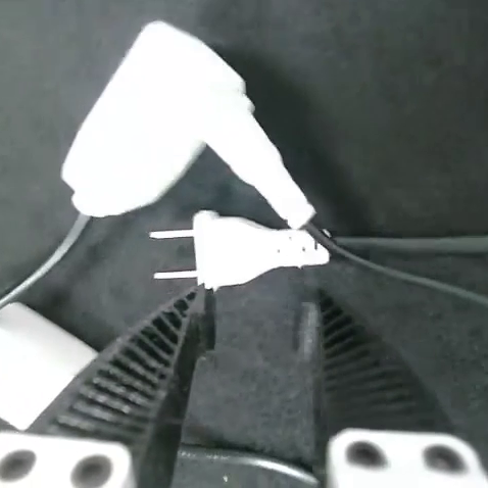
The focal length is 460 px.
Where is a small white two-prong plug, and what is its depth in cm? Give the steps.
Pixel: (236, 250)
Opposite edges: (232, 285), (246, 218)
Apparent size = sqrt((246 - 232)^2 + (285 - 218)^2) = 68 px
Actual size ≈ 2.1 cm
Depth = focal length * actual size / apparent size = 460 * 2.1 / 68 = 14.2 cm
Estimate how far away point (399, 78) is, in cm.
12.2
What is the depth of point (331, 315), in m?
0.115
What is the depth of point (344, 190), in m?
0.133
